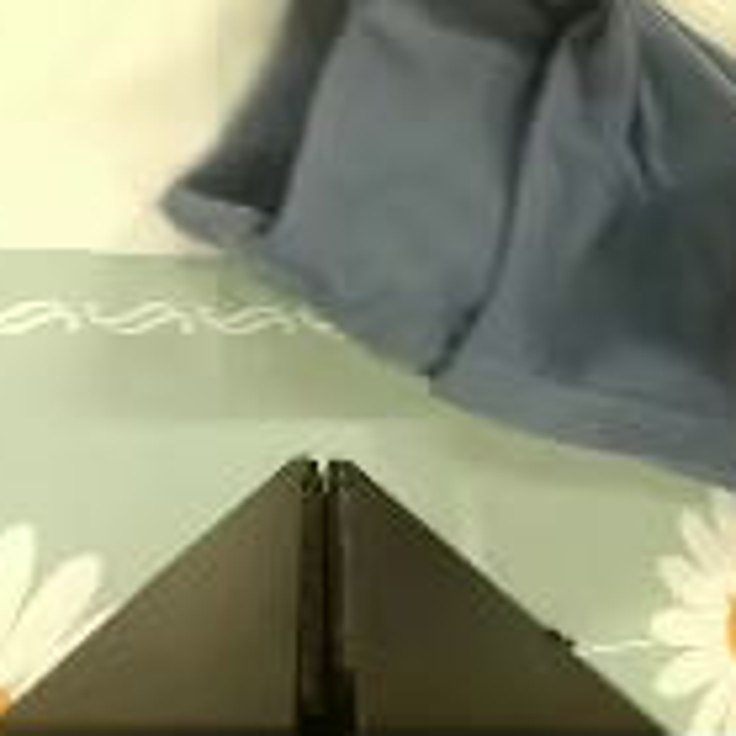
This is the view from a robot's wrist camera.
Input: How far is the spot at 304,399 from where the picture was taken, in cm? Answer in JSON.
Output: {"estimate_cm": 39.5}
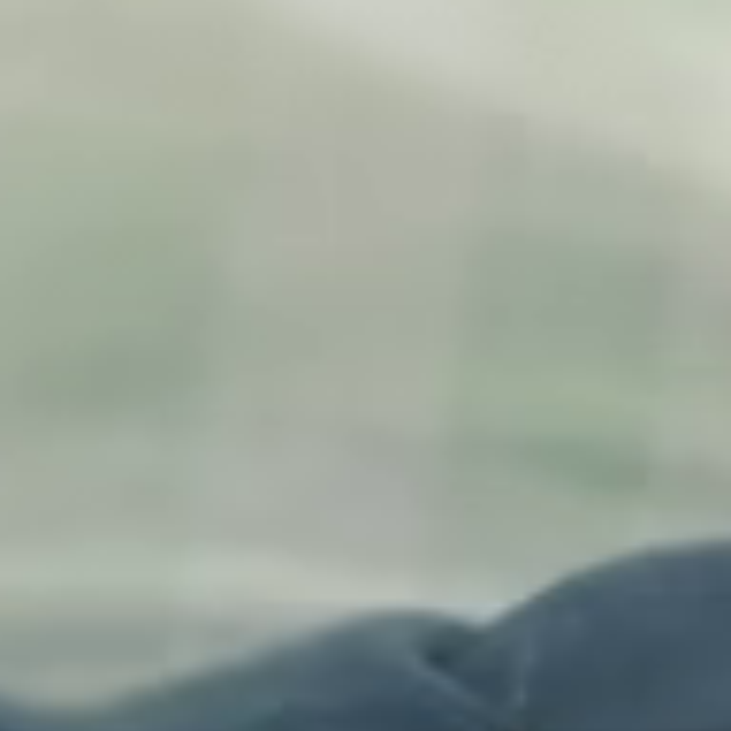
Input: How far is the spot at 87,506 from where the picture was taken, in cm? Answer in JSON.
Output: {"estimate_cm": 25.6}
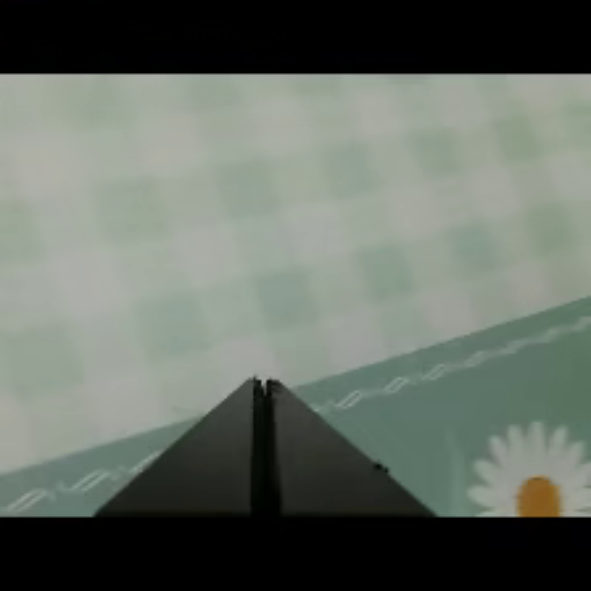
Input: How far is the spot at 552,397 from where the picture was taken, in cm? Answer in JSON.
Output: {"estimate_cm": 48.5}
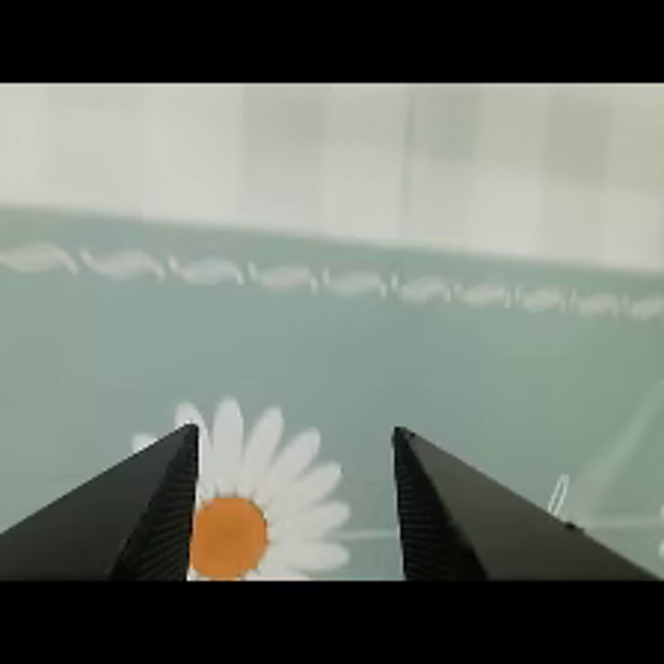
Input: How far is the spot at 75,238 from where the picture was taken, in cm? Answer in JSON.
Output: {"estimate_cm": 28.7}
